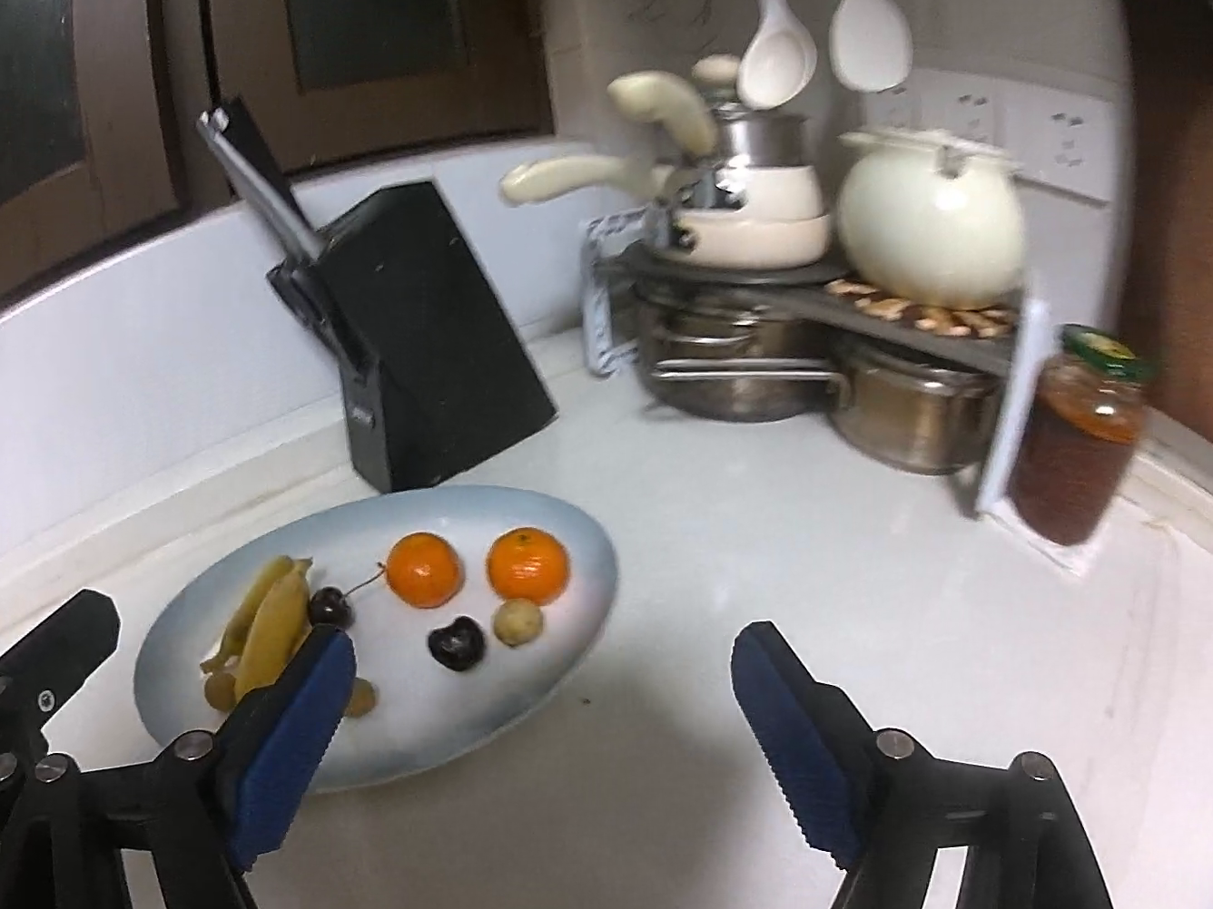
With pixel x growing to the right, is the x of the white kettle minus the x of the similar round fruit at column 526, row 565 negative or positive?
positive
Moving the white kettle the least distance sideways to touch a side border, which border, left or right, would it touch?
right
